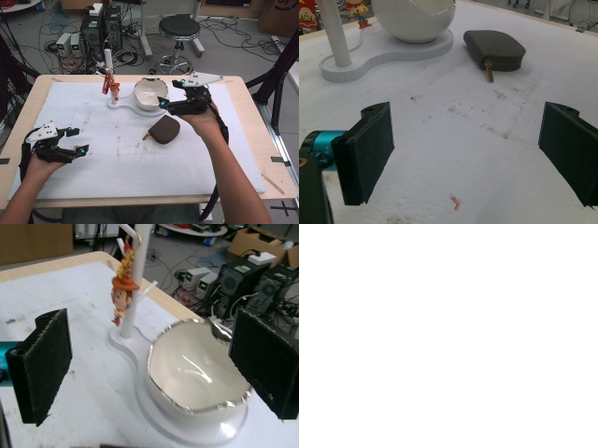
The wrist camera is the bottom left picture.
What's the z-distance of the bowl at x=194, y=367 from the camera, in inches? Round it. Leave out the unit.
14
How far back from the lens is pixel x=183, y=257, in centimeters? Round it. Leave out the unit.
245
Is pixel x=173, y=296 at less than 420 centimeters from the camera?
yes
